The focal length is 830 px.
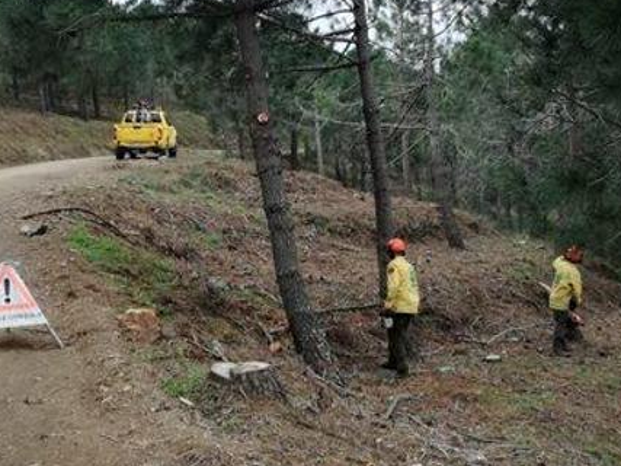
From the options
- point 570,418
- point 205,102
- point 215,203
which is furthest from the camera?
point 205,102

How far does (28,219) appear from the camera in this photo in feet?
44.6

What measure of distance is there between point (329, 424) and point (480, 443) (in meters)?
2.01

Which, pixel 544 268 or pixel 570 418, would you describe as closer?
pixel 570 418

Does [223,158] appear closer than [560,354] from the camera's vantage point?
No

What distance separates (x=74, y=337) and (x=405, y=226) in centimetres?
1503

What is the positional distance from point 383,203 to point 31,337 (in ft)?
18.6

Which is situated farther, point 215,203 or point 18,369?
point 215,203

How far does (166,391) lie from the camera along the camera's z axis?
7.30m

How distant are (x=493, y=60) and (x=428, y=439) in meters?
14.6

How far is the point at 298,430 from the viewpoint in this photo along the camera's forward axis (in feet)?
23.4

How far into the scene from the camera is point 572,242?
1819cm

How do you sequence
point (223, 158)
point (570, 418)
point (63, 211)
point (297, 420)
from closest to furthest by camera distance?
point (297, 420)
point (570, 418)
point (63, 211)
point (223, 158)

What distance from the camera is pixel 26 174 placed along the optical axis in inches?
917

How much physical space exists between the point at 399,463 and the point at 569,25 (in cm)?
464

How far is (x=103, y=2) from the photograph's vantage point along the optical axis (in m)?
9.97

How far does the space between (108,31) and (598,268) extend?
16.7 meters

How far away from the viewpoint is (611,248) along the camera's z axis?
805 inches

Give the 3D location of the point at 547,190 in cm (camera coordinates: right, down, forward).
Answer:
(400, -73, 1426)

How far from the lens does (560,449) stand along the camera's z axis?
30.5 feet

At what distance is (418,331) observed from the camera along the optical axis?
581 inches

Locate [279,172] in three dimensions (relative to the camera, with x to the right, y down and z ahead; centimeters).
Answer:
(-37, -72, 986)

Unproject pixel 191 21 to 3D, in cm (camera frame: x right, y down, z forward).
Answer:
(-173, -307, 1199)
